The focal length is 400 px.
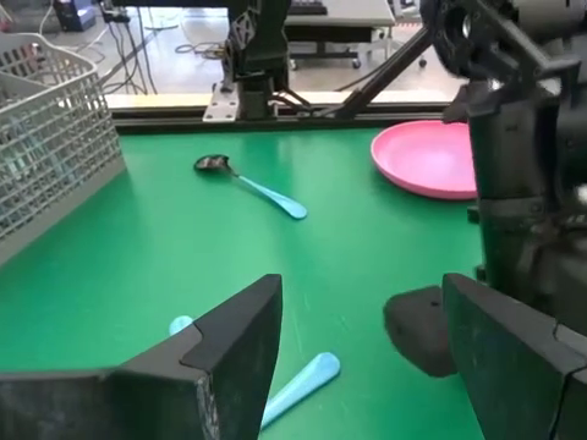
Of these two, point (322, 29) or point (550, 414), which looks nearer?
point (550, 414)

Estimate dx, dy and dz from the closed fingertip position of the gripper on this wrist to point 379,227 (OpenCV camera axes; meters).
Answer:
(0.074, -0.011, 0.321)

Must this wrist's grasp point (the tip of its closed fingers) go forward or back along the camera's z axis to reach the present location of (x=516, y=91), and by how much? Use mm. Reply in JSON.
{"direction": "forward", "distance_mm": 64}

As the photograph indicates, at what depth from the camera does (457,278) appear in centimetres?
9.7

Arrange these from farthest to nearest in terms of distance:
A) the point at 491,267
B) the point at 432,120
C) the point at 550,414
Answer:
the point at 432,120 → the point at 491,267 → the point at 550,414

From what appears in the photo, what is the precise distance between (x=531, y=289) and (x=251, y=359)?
17.6 cm

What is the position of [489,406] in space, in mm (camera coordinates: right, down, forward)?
(41, 39, 78)

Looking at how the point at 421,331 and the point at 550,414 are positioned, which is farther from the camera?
the point at 421,331

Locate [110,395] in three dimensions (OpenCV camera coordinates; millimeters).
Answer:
(-16, 16, 37)

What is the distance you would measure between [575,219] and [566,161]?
1.46 inches

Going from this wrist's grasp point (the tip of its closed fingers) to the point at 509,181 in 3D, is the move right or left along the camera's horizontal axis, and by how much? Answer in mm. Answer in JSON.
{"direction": "right", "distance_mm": 86}

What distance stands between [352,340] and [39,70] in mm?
472

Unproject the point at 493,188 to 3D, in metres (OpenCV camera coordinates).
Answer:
(0.103, -0.016, 0.195)

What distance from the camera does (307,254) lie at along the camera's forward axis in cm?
40.1

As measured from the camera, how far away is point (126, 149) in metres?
0.596

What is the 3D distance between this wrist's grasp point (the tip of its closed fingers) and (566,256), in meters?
0.131

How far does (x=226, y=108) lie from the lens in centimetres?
66.1

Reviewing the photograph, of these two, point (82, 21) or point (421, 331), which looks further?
point (82, 21)

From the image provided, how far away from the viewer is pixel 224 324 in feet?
0.245

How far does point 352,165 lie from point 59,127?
1.125 feet

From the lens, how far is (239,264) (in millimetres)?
395

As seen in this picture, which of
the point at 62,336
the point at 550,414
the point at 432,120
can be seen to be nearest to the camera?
the point at 550,414

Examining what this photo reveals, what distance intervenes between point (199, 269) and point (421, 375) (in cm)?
22.4

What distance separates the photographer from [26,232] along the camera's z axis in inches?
17.00

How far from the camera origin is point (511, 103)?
17.5cm

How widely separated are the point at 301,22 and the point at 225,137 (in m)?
0.566

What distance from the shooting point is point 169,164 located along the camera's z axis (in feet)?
1.825
